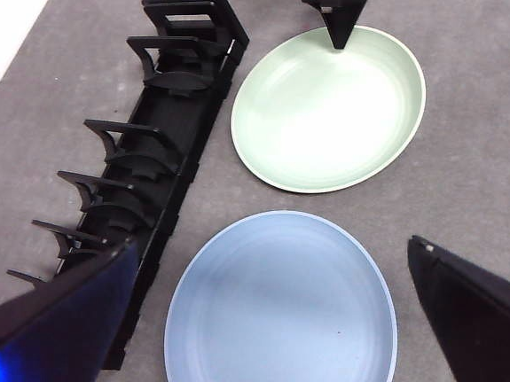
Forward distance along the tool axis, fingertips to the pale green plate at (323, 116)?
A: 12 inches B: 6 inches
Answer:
A
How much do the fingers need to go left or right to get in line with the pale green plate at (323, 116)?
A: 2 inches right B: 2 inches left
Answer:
A
